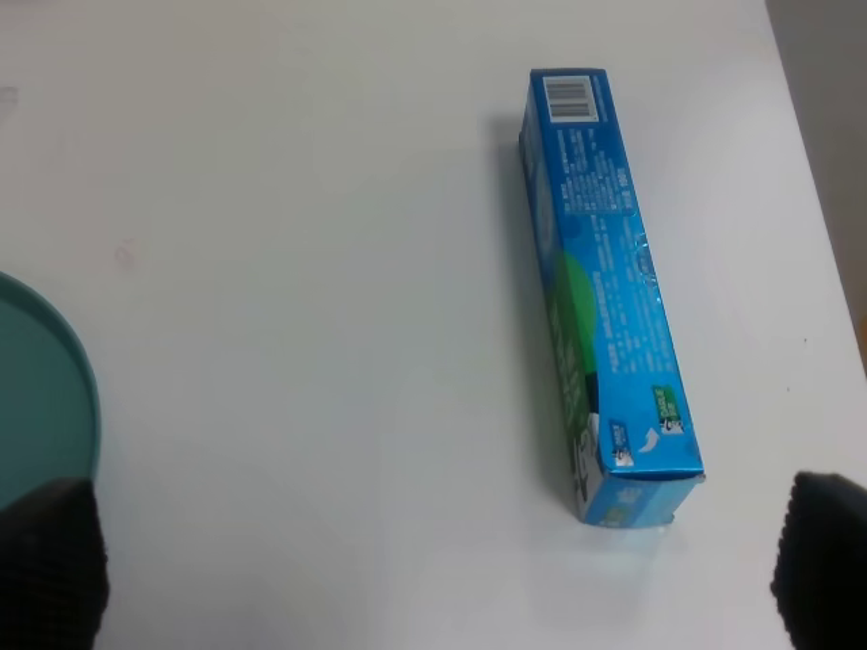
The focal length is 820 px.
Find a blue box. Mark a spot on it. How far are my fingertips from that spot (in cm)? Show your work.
Where the fingertips would meet: pixel (453, 531), depth: about 12.0 cm
Blue box: pixel (603, 291), depth: about 37.6 cm
Forward = object depth - fingertip depth = 37.6 - 12.0 = 25.6 cm
Right of the fingertips: about 7.3 cm
Down from the fingertips: about -4.5 cm
Straight-line distance = sqrt(forward^2 + right^2 + down^2) = sqrt(25.6^2 + 7.3^2 + (-4.5)^2) = 27.0 cm
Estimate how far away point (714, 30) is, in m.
0.566
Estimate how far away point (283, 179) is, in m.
0.471
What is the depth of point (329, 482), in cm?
37.8
